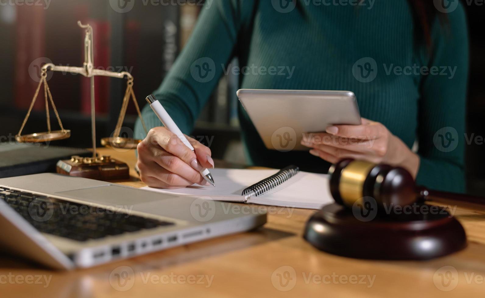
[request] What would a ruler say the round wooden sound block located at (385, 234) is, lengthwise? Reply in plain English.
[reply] Looks like 161 mm.
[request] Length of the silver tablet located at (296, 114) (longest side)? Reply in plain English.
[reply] Somewhere around 152 mm.
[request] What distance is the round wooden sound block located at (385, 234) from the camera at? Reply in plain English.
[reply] 714 mm, roughly.
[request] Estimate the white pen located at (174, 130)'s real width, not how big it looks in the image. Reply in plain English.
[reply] Just about 11 mm.
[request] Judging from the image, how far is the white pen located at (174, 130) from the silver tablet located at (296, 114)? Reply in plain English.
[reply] Just about 173 mm.
